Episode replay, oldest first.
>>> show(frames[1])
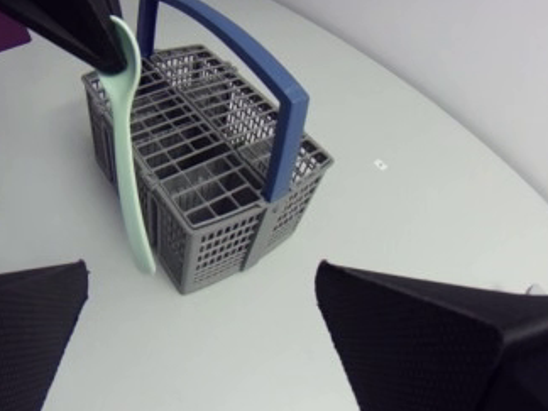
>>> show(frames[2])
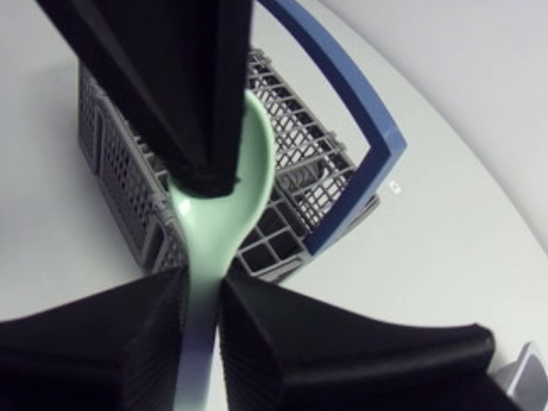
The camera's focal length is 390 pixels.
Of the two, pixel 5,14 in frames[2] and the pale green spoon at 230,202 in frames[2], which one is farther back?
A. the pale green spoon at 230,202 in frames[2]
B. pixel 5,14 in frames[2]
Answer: B
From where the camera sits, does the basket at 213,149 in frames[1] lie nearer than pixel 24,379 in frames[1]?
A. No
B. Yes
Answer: A
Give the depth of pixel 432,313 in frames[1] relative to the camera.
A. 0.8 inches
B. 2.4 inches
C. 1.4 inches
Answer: B
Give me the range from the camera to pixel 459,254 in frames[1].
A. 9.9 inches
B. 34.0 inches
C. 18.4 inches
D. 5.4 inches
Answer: C
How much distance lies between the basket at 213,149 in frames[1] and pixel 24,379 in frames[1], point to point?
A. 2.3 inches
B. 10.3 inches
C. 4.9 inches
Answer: B
